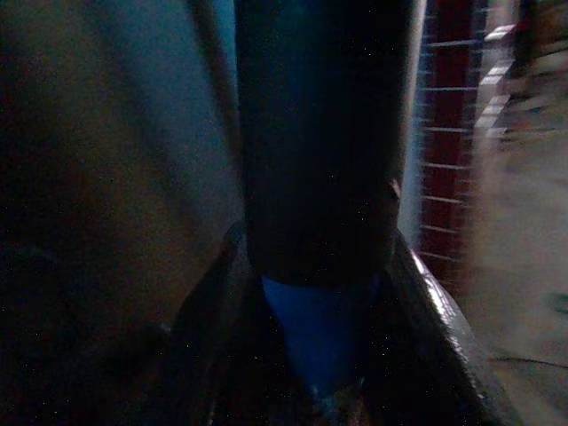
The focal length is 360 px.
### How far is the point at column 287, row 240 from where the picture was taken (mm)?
57mm

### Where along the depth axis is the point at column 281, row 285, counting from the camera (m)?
0.060m

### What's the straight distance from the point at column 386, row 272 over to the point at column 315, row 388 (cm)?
2.5cm

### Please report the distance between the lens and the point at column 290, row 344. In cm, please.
6.4cm

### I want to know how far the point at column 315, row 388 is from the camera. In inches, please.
2.6in

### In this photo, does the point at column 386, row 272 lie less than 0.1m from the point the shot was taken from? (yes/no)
Yes

